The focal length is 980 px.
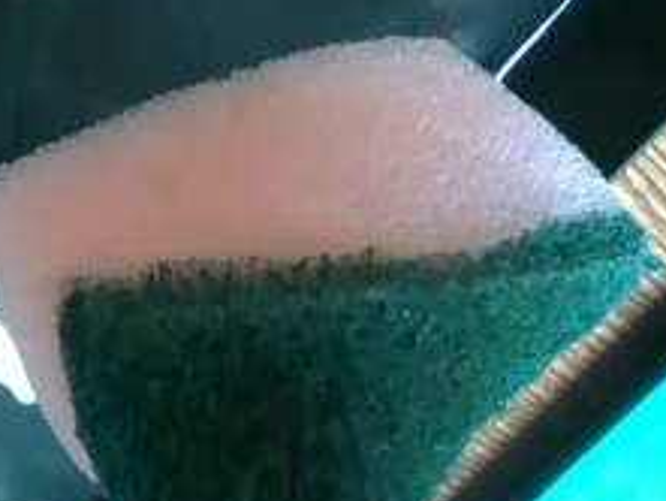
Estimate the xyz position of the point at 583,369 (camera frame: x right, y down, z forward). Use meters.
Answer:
(0.064, 0.030, 0.263)

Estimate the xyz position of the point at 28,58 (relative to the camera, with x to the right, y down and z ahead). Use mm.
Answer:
(-58, -37, 182)

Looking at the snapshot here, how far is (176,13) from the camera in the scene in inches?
7.27

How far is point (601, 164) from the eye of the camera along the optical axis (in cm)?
18.2

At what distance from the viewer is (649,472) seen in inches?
11.24

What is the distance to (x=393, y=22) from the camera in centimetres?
19.6

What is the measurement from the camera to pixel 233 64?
19.3 centimetres

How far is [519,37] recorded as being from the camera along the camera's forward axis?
205mm

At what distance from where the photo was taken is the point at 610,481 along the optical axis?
0.932 feet

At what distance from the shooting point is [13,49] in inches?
7.09

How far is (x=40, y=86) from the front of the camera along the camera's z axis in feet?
0.606
